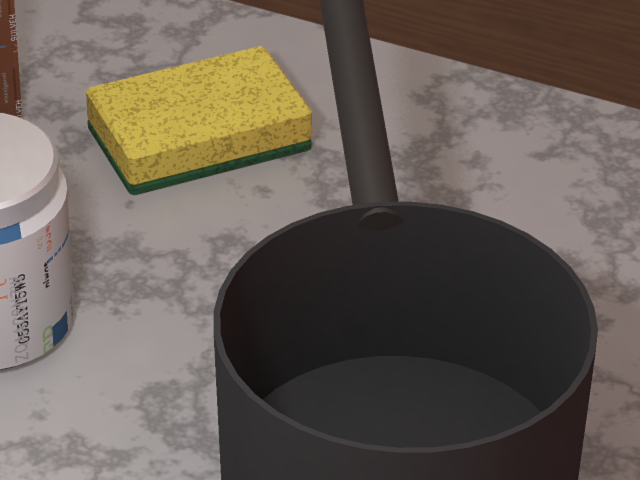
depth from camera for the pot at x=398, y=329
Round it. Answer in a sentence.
I'd say 1.3 m.
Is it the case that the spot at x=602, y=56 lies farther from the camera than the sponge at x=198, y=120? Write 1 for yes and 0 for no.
1
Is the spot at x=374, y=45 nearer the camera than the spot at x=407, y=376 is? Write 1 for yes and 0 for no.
0
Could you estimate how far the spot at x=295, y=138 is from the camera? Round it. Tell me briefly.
1.4 m or so.
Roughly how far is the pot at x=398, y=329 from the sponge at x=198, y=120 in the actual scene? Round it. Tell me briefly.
Somewhere around 0.2 m.
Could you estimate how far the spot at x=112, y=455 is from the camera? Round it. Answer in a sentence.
The camera is 1.3 m from the spot at x=112, y=455.
